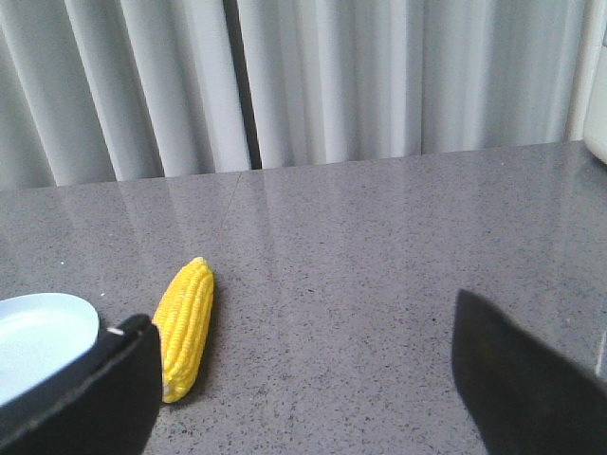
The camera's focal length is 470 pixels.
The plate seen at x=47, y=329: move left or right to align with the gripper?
Right.
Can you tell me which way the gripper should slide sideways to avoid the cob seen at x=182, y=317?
Right.
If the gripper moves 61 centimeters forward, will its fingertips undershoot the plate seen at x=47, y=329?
Nope.
